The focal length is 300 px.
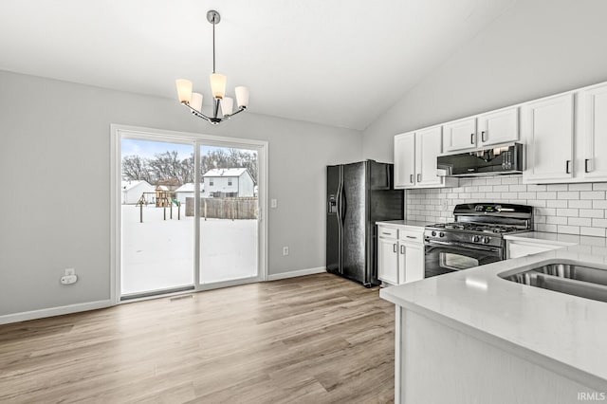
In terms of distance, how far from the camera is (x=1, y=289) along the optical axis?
2.88 meters

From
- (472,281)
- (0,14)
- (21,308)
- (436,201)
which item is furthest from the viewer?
(436,201)

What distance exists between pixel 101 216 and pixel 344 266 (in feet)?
10.4

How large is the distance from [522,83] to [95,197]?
476cm

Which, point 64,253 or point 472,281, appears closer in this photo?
point 472,281

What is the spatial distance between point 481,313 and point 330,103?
3945mm

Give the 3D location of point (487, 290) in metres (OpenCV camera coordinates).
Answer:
(0.62, 0.30, 1.00)

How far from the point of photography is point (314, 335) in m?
2.65

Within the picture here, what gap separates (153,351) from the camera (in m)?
2.38

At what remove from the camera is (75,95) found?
10.3 feet

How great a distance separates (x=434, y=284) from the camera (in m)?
1.08

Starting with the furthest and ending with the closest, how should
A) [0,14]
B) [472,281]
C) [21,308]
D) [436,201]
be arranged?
[436,201], [21,308], [0,14], [472,281]

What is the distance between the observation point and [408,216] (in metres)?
4.38

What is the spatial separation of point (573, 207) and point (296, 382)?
2.94m

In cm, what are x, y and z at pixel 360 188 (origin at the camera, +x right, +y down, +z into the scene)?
(79, -19, 406)

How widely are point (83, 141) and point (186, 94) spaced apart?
1.73 metres

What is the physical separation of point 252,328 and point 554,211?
3146 millimetres

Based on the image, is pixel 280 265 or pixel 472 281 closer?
pixel 472 281

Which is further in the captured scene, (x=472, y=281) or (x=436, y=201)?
(x=436, y=201)

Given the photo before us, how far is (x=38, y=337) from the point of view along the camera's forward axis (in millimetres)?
2629

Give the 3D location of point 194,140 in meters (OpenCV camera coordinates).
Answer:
(-1.40, -0.79, 3.82)

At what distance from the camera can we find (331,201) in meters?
4.67

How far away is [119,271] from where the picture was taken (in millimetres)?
3416
